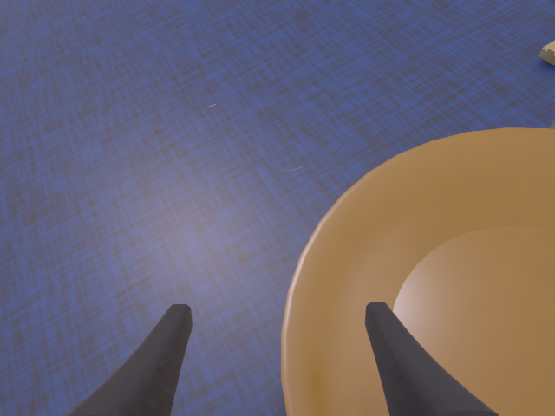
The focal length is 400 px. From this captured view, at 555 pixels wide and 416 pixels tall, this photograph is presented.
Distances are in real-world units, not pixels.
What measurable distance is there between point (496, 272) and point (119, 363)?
198 millimetres

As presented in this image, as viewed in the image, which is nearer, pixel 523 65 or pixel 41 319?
pixel 41 319

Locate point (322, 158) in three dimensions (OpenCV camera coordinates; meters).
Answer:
(0.028, -0.032, 0.256)

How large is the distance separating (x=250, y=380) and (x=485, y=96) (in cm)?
22.2

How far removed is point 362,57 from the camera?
0.29 m

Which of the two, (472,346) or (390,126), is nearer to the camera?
(472,346)

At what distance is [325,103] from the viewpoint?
279mm

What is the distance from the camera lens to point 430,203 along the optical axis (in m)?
0.21

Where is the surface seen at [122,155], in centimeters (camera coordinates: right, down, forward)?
(-11.0, -3.7, 28.7)

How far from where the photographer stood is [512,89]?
25.7 centimetres

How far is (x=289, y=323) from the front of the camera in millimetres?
182

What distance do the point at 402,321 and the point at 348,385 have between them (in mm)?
41

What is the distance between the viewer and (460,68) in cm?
27.4

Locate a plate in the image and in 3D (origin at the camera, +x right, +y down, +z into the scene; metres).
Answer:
(437, 272), at (0.081, 0.033, 0.203)

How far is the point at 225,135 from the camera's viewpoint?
0.28m

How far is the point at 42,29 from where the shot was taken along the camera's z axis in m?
0.39

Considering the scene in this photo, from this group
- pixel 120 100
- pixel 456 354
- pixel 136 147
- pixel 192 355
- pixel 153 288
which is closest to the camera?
pixel 456 354
